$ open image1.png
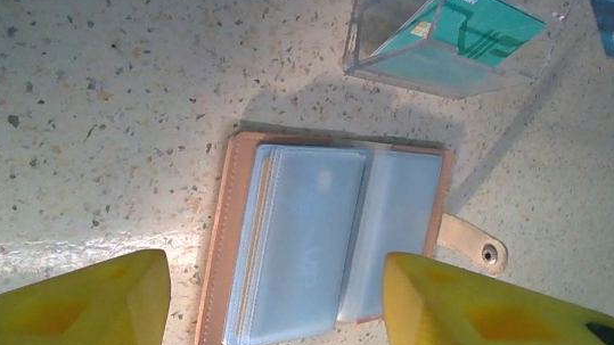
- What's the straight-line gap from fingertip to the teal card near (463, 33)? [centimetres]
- roughly 17.1 cm
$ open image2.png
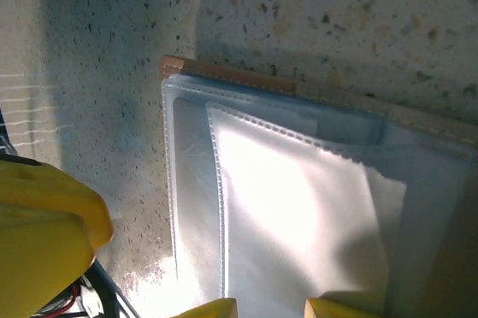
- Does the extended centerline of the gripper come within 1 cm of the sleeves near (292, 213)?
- no
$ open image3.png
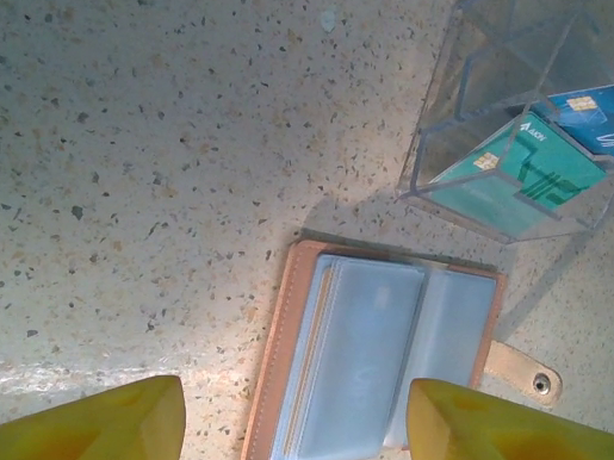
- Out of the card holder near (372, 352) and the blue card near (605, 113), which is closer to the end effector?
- the card holder
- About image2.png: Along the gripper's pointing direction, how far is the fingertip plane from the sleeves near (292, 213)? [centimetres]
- roughly 0.9 cm
